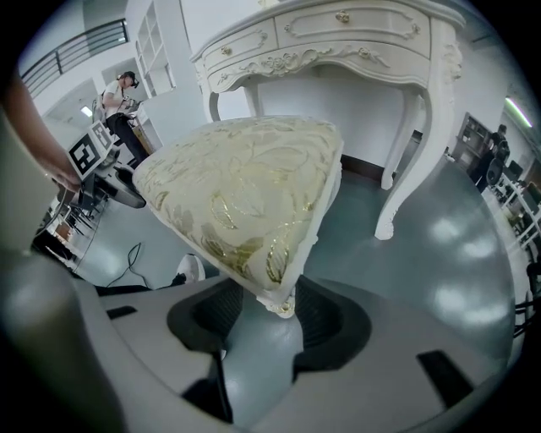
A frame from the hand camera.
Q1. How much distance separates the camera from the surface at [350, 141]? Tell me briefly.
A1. Estimated at 62.3 cm.

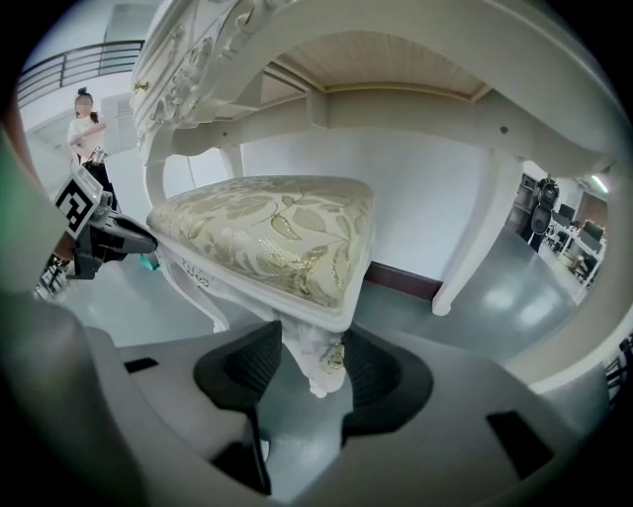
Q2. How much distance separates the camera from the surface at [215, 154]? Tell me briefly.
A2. Estimated at 62.9 cm.

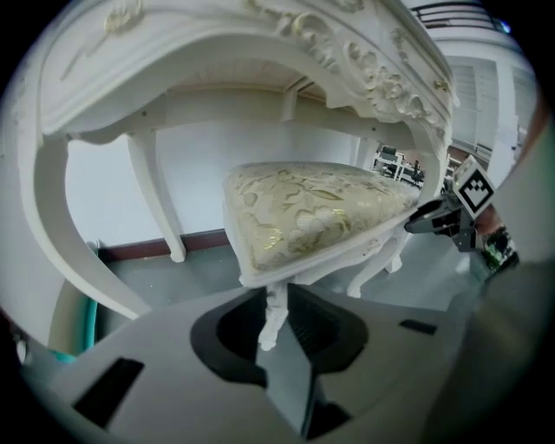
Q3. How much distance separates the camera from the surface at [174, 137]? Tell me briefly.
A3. Estimated at 32.4 cm.

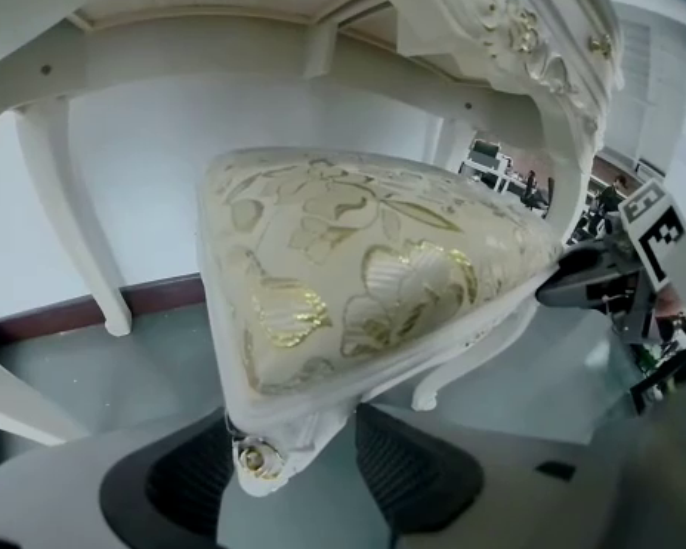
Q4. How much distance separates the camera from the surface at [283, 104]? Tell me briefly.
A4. Estimated at 38.8 cm.

